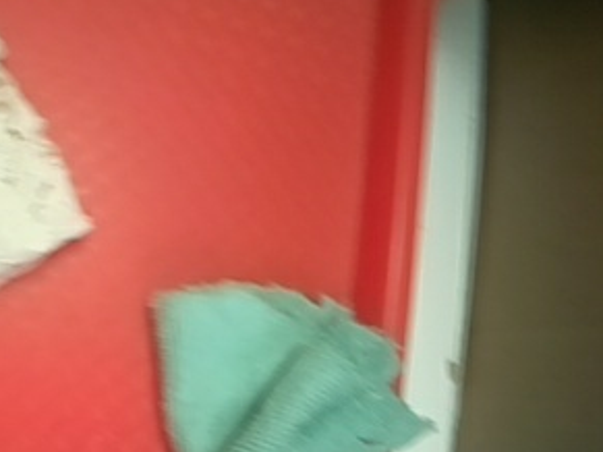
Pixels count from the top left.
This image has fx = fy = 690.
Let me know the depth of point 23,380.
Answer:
20.5 centimeters
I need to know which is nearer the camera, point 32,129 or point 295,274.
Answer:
point 32,129
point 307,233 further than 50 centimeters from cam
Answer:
nope
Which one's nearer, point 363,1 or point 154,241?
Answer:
point 154,241
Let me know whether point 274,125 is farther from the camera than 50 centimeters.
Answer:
nope
